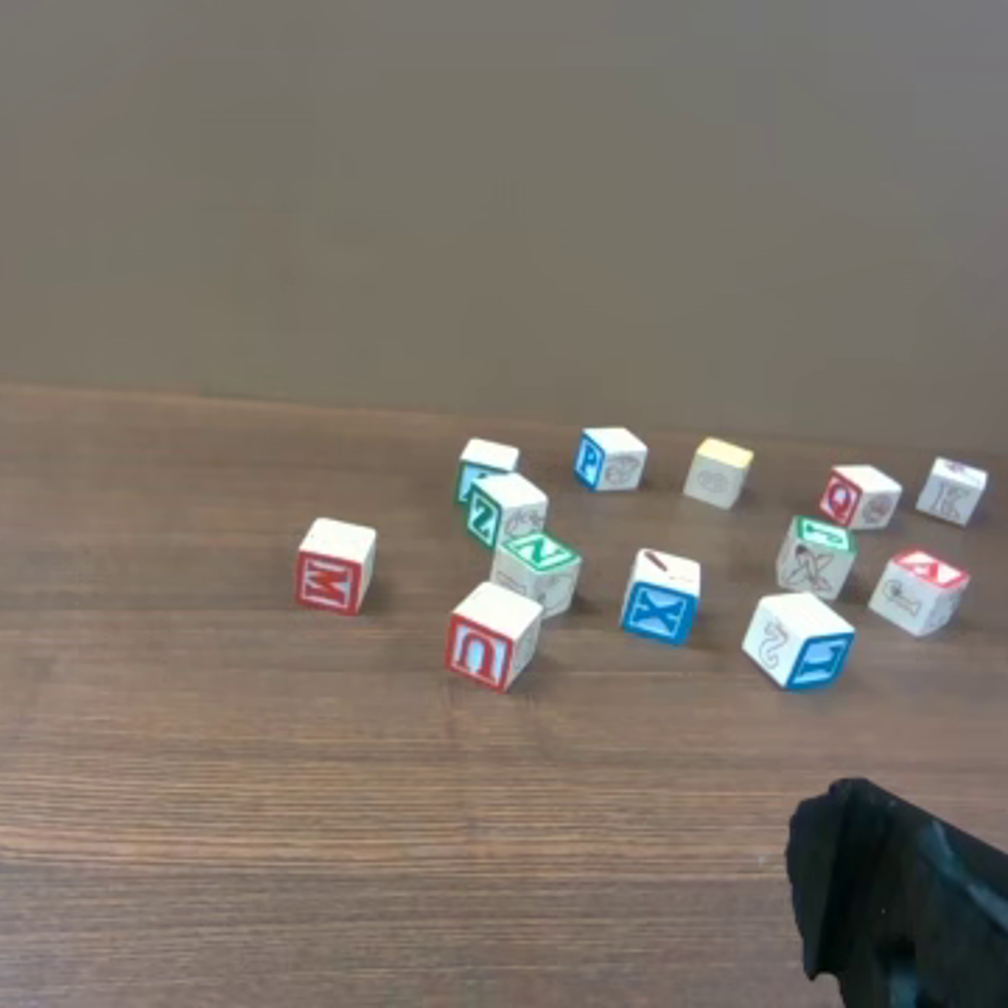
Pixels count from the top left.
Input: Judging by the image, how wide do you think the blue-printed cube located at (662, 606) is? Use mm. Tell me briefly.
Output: Maybe 33 mm.
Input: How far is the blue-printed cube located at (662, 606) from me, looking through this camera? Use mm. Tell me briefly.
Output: About 421 mm.
